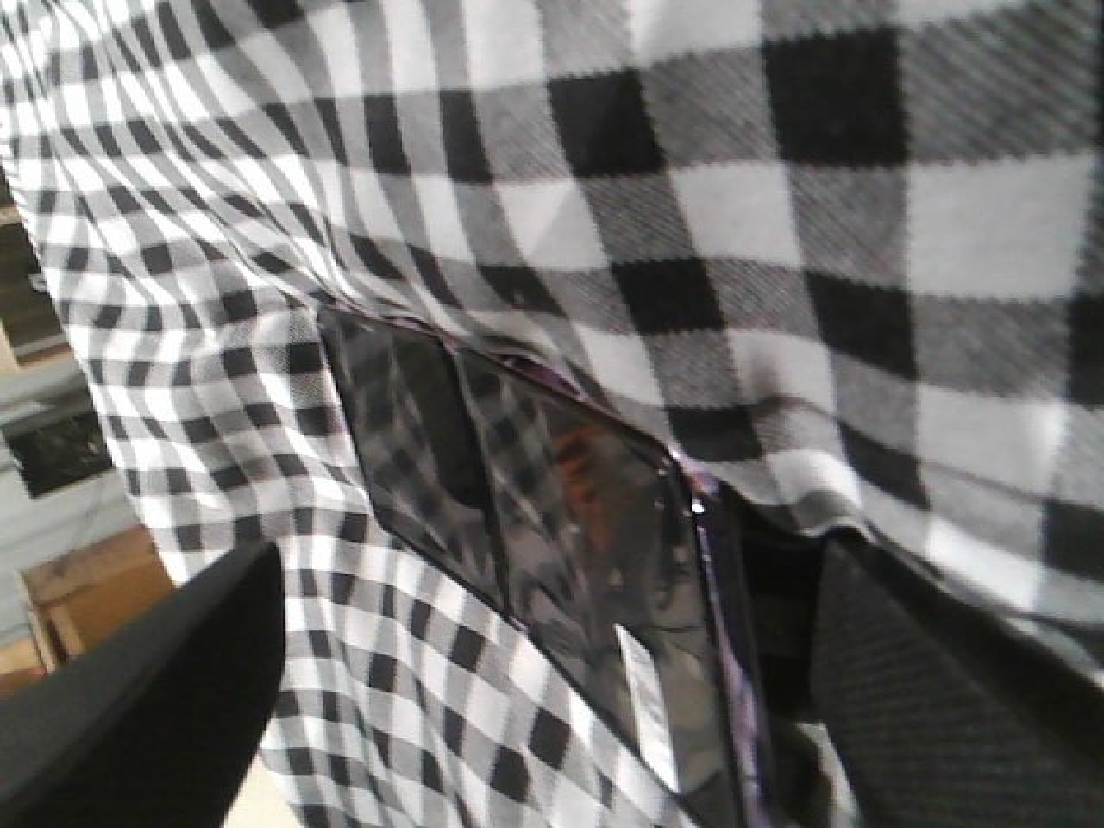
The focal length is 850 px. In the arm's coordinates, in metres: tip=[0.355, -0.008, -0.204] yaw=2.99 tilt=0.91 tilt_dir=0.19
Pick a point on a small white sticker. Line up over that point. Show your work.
Small white sticker: pixel (647, 682)
Where the gripper would land: (651, 541)
Offset right in the image ~ 0.001 m
Offset up in the image ~ -0.035 m
Image right, in the arm's axes = (cos(yaw), sin(yaw)) = (cos(2.99), sin(2.99)) = (-0.989, 0.151)
Image up, in the arm's axes = (-sin(yaw), cos(yaw)) = (-0.151, -0.989)
Move = offset right * image right + offset up * image up = 0.001 * (-0.989, 0.151) + (-0.035) * (-0.151, -0.989) = (0.004, 0.035) m
New position = tip + move = (0.355, -0.008) + (0.004, 0.035) = (0.359, 0.027) m
Length of the move = sqrt(0.004**2 + 0.035**2) = 0.035 m
Already lined up (within 0.02 m)? 0.035 >= 0.02, so no
